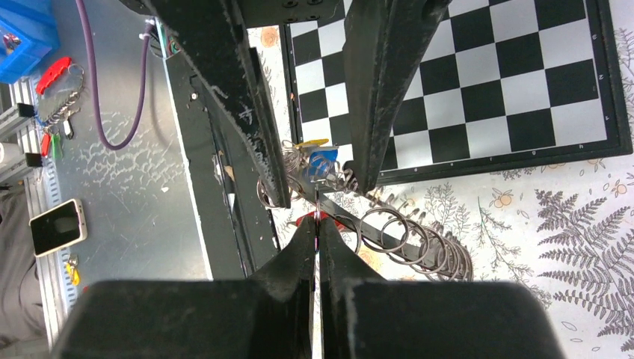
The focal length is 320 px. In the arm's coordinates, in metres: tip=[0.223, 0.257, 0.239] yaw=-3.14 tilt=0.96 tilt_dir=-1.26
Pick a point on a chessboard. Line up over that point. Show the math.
Chessboard: pixel (514, 105)
Going straight down, the gripper lands at: (405, 203)
Offset right in the picture: about 0.105 m
Offset up in the picture: about 0.094 m
Picture right, in the arm's axes = (cos(yaw), sin(yaw)) = (cos(-3.14), sin(-3.14)) = (-1.000, -0.002)
Picture up, in the arm's axes = (-sin(yaw), cos(yaw)) = (0.002, -1.000)
Move = offset right * picture right + offset up * picture up = 0.105 * (-1.000, -0.002) + 0.094 * (0.002, -1.000) = (-0.105, -0.094) m
Goal = tip + move = (0.223, 0.257) + (-0.105, -0.094) = (0.118, 0.163) m
Distance to move = sqrt((-0.105)^2 + (-0.094)^2) = 0.141 m
Already lined up (within 0.02 m)? 0.141 >= 0.02, so no
